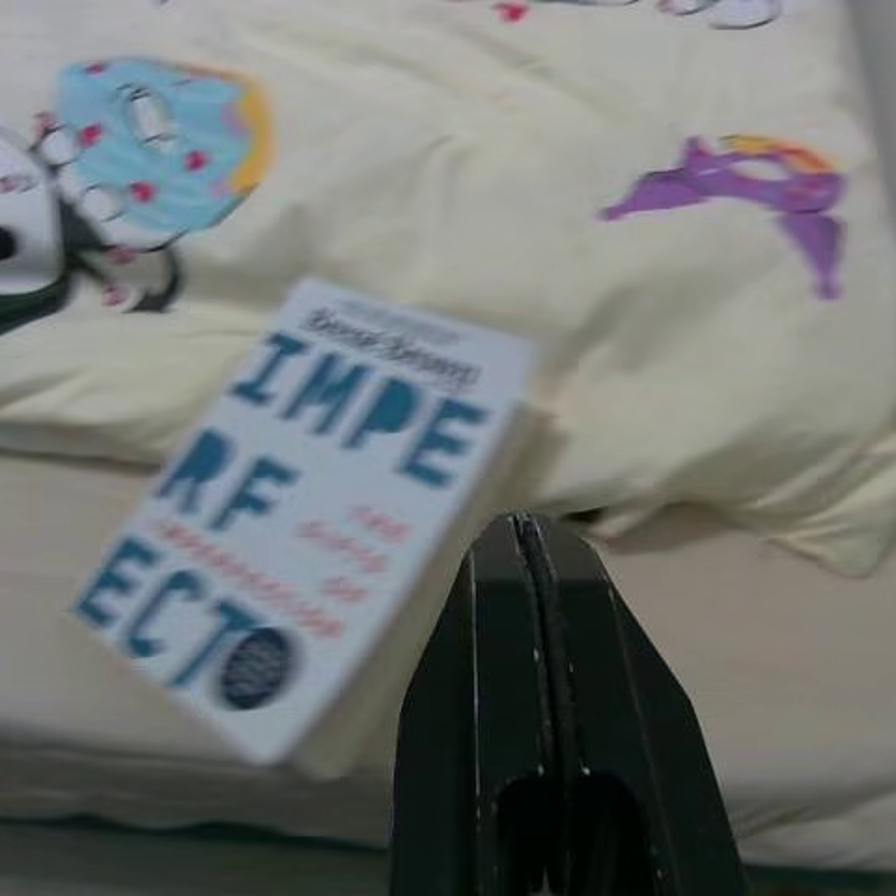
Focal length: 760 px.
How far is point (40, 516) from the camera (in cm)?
34.9
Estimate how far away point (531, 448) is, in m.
0.347
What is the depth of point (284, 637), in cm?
29.0
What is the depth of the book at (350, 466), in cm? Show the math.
Physical size ≈ 19.8 cm
Endpoints: (192, 713), (446, 318)
Size in pixels = √((446 − 192)² + (713 − 318)²) = 470 px
Depth = focal length × physical size / size in pixels = 760 × 19.8 / 470 = 32.0 cm
